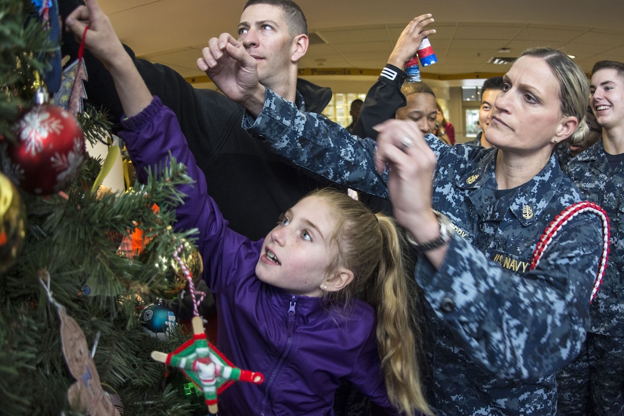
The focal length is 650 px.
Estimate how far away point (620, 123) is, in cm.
185.3
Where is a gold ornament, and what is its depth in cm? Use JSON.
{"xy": [175, 267], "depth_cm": 70.3}
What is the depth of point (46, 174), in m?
0.56
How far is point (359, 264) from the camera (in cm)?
112.2
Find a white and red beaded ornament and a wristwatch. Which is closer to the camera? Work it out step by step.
White and red beaded ornament: pixel (45, 148), depth ≈ 55.1 cm
Wristwatch: pixel (437, 240), depth ≈ 81.1 cm
Compare the depths: 55.1 < 81.1
Answer: white and red beaded ornament
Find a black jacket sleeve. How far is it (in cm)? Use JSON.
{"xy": [381, 101], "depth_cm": 138.6}
